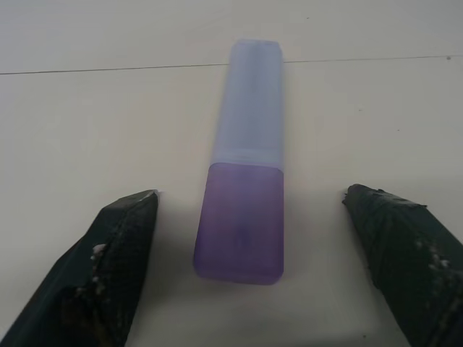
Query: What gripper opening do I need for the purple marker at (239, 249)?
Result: 2.5 centimetres
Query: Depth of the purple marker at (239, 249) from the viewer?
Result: 8.0 centimetres
